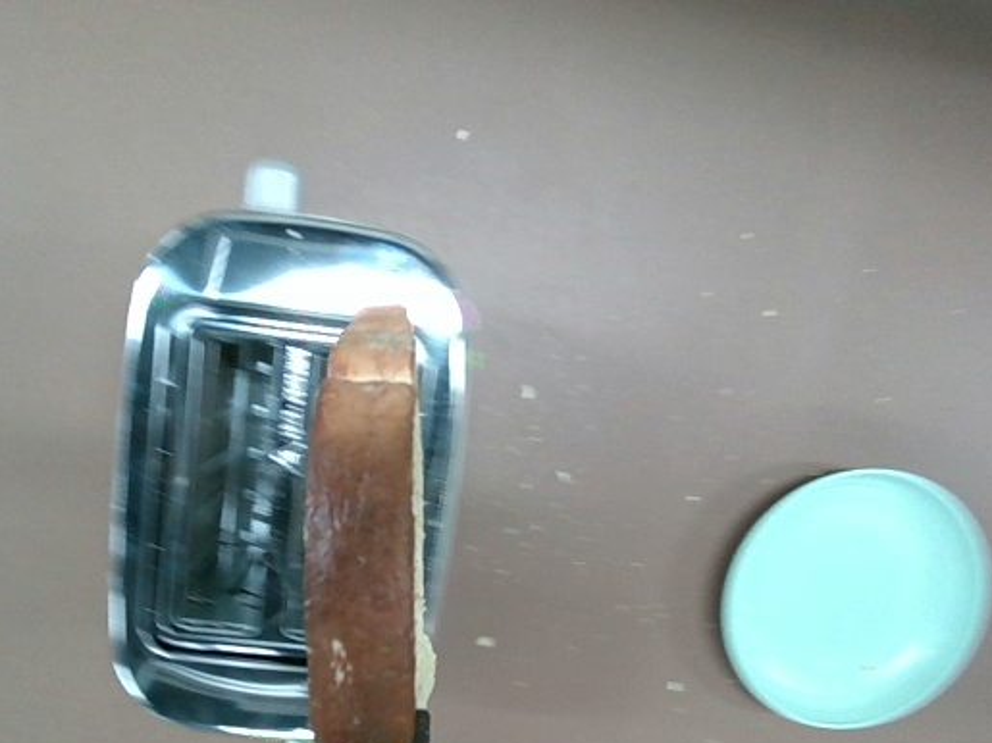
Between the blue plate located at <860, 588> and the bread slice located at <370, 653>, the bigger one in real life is the blue plate.
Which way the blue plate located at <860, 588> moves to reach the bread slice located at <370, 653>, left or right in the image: left.
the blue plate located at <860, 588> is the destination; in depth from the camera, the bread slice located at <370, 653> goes farther
